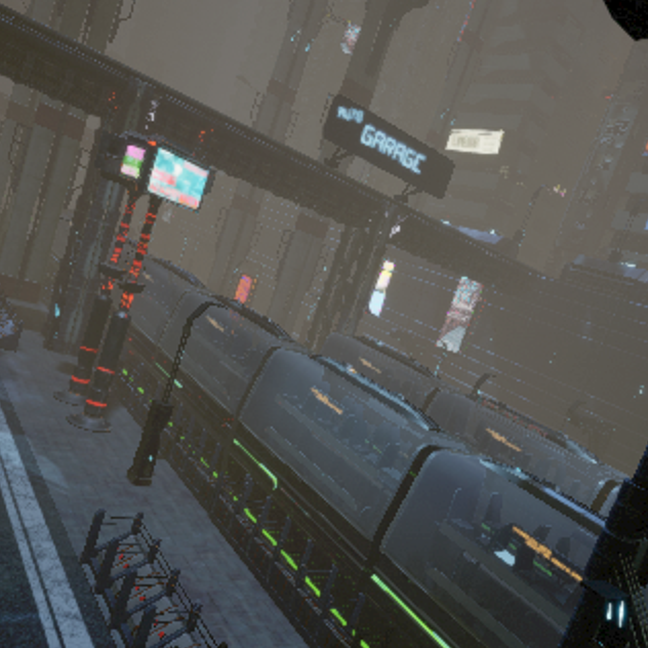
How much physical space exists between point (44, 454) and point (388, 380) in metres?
13.5

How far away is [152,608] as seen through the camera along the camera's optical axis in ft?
37.2

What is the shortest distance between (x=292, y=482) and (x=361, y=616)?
4614mm

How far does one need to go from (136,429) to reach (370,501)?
982 cm

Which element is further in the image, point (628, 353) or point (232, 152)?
point (628, 353)

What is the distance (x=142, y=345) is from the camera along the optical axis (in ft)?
99.5

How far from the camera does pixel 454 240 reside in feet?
129

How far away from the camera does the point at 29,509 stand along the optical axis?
53.2 feet

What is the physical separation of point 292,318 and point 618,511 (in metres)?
40.1

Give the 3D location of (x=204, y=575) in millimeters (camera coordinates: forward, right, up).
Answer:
(15437, -2780, -6006)

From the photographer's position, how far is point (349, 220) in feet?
119

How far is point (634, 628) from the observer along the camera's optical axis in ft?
22.4

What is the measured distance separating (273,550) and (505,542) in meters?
6.67

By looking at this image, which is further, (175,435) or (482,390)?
(482,390)

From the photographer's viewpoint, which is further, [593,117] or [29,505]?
[593,117]

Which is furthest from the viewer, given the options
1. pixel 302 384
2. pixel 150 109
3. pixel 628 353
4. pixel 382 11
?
pixel 382 11

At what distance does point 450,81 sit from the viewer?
6139 centimetres

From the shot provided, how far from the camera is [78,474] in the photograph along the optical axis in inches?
746

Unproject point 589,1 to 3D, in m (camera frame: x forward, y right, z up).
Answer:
(66.26, 26.57, 31.46)

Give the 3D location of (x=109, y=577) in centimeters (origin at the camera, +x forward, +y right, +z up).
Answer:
(1356, -430, -523)

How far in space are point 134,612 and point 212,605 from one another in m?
2.14

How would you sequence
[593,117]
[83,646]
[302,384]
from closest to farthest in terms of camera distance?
1. [83,646]
2. [302,384]
3. [593,117]

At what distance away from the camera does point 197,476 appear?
19998mm
